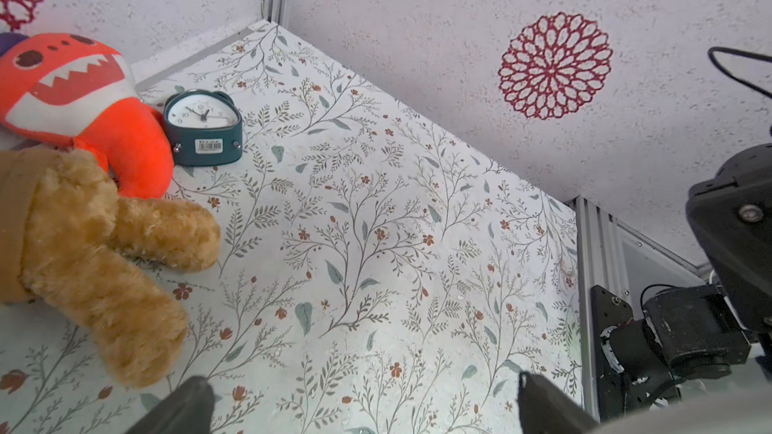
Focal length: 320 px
If the centre marker had to be moved to sit on the brown teddy at (34, 221), should the marker go left or right? left
Turned upside down by a half turn, would the image show the brown teddy at (34, 221) in its right half? yes
